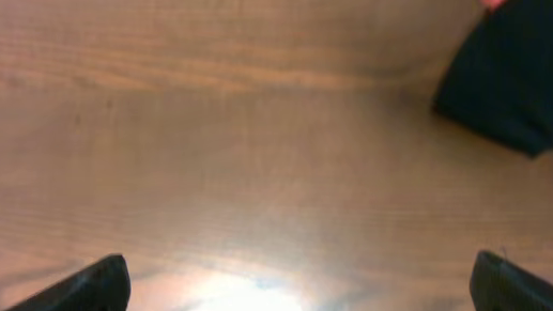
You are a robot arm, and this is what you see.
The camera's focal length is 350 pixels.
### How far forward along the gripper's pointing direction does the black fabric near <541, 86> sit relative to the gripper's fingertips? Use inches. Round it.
Still 9in.

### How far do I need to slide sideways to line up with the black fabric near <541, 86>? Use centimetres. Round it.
Close to 21cm to the right.

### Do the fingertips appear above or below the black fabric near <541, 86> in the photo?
The fingertips appear below the black fabric near <541, 86> in the photo.

